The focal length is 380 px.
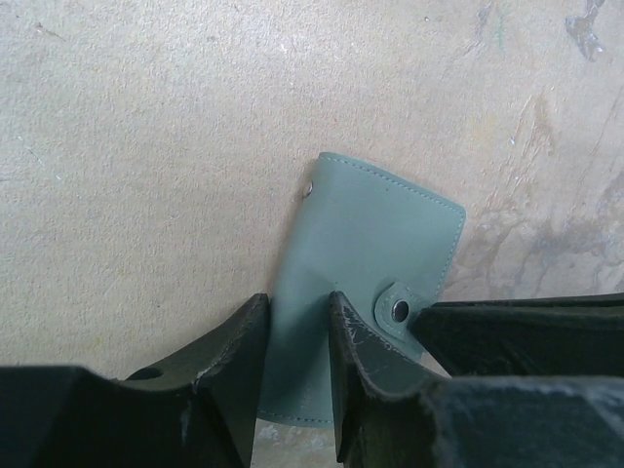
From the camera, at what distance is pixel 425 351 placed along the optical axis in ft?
0.55

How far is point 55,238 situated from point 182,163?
4.4 centimetres

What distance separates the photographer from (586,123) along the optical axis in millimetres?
201

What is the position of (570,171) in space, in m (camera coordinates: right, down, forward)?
(0.136, -0.035, 0.201)

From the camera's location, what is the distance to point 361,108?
5.83 inches

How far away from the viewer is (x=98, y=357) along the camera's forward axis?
0.404 feet

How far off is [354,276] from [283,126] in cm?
6.1

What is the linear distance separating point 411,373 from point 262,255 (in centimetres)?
8.0

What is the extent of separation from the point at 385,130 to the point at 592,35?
136 mm

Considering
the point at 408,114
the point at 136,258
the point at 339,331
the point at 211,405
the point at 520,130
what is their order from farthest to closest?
the point at 520,130 > the point at 408,114 > the point at 136,258 > the point at 339,331 > the point at 211,405

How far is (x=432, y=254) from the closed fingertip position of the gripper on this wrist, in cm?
6.0

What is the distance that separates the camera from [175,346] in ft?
0.43

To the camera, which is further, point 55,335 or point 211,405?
point 55,335

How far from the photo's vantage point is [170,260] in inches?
5.03

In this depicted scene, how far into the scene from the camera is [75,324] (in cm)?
11.9

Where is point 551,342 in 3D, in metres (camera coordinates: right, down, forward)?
(0.073, 0.033, 0.116)

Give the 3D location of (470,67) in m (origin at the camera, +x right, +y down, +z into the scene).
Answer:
(0.068, -0.075, 0.166)

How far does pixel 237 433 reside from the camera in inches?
3.26

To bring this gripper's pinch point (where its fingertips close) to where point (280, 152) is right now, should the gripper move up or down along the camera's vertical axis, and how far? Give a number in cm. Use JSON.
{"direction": "up", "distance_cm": 5.6}

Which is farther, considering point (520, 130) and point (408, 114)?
point (520, 130)

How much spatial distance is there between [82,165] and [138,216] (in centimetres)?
2.2

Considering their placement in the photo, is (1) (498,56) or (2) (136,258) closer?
(2) (136,258)

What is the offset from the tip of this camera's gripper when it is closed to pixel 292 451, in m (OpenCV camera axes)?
(-0.002, 0.064, 0.008)

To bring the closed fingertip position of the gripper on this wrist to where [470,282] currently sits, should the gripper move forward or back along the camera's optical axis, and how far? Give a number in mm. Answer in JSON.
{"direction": "forward", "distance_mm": 35}

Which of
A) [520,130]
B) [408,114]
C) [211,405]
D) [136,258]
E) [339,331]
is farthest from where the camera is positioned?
[520,130]

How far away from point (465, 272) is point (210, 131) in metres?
0.13

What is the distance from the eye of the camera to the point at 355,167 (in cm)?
14.2
